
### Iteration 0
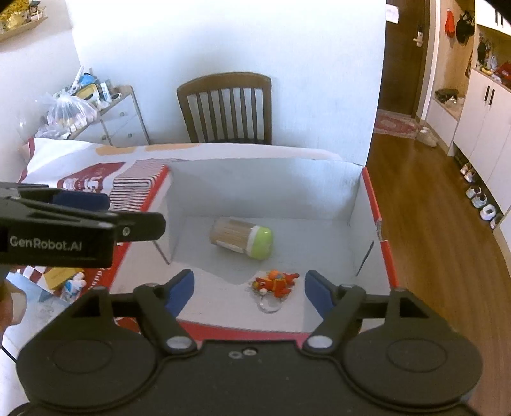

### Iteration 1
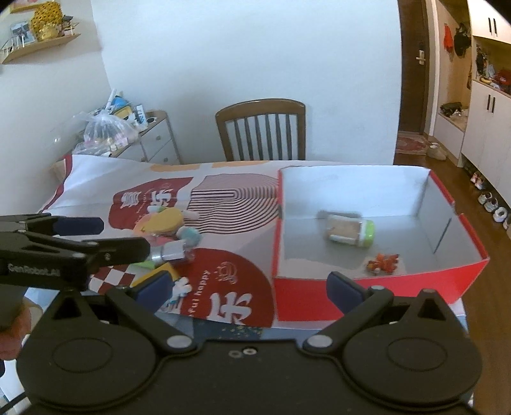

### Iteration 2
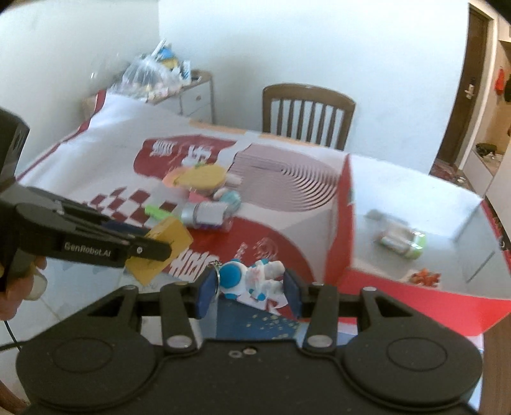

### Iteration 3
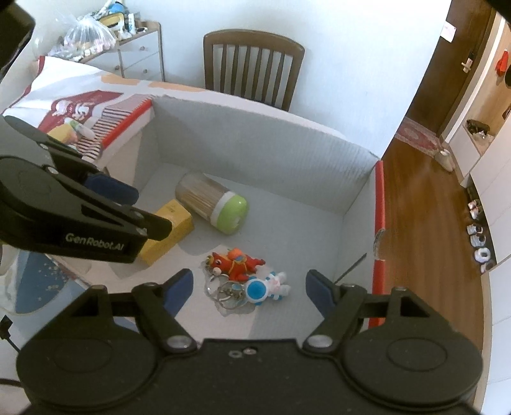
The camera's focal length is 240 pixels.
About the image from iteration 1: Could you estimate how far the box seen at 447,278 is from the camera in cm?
19cm
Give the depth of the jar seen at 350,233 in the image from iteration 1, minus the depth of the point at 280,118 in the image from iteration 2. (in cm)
-78cm
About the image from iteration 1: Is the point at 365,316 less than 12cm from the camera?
Yes
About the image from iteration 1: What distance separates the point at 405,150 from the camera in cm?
206cm
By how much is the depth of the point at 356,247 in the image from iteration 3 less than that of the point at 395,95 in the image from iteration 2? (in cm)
66cm
